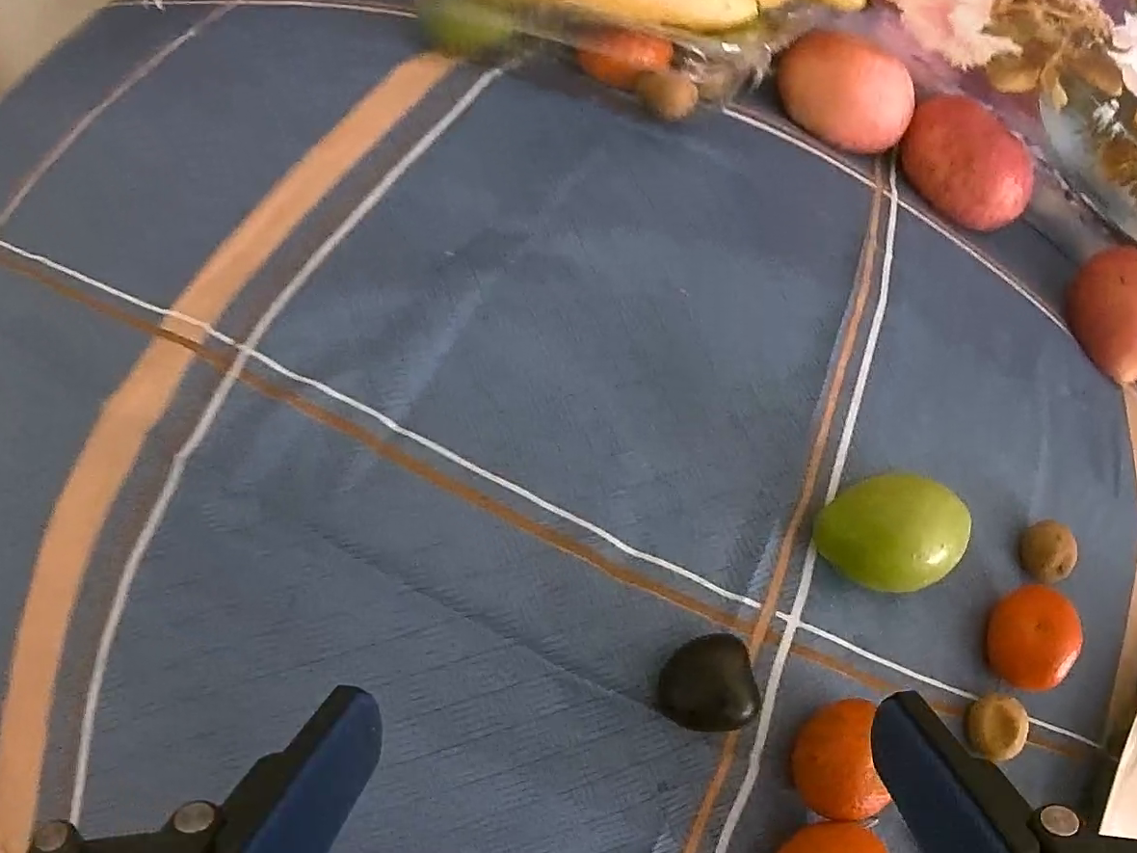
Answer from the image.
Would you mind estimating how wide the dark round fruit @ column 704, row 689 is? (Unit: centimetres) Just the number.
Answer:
2.6
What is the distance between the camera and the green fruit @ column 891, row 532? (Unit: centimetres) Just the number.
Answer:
15.9
